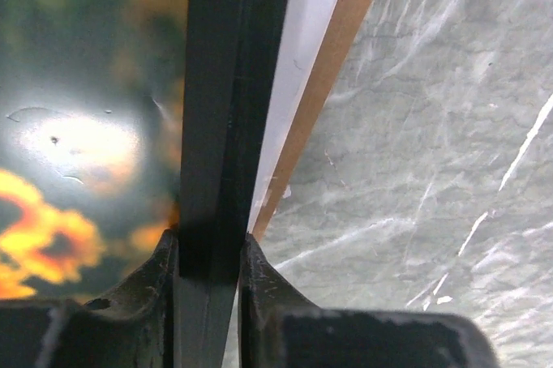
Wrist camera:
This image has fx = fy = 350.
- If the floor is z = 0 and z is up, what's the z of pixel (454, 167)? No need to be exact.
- 0 cm
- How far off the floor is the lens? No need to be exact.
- 12 cm
